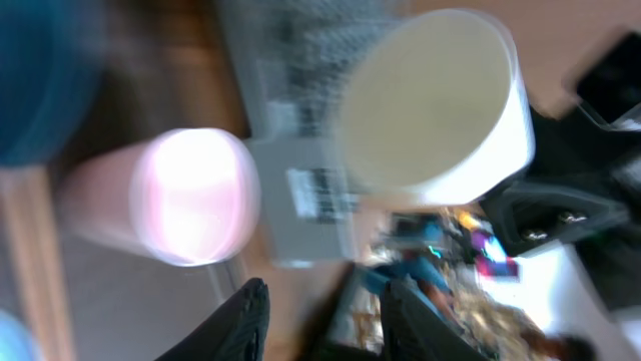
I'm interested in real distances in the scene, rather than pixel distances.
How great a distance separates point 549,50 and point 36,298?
0.845 metres

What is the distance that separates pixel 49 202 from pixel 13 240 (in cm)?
2.5

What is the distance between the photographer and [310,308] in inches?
18.70

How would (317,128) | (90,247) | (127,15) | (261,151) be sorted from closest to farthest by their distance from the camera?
(90,247) → (127,15) → (317,128) → (261,151)

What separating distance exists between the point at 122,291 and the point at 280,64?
223mm

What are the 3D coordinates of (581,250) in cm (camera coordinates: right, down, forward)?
(20.1, 5.4, 25.1)

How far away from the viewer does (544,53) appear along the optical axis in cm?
65.7

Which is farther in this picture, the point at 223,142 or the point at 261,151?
the point at 261,151

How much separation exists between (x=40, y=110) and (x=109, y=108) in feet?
0.273

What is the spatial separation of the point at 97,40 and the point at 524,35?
746 millimetres

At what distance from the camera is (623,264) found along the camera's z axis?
0.237 m

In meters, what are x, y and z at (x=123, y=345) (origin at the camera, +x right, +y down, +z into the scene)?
(-0.137, 0.113, 0.222)

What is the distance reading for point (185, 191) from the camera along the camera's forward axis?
17.2cm

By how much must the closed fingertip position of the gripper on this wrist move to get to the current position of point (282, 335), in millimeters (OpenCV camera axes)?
(-49, 159, 310)

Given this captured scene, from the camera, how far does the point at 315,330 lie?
1.595 feet

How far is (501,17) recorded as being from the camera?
0.663 m

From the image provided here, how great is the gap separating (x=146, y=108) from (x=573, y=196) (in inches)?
10.97

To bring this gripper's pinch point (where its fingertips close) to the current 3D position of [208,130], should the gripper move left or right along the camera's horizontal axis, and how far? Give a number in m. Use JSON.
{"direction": "left", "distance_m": 0.064}

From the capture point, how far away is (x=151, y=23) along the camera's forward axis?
248mm

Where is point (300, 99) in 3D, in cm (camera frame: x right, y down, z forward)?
(-2.1, -7.7, 30.9)

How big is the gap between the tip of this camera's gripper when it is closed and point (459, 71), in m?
0.121

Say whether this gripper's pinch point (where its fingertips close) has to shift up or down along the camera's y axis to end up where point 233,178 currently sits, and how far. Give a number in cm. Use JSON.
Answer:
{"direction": "up", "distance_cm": 3.5}

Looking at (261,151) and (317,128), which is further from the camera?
(261,151)

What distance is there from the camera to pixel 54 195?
18.8 centimetres

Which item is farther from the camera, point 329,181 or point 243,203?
point 329,181

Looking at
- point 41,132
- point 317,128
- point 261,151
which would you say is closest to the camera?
point 41,132

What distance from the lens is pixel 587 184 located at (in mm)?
168
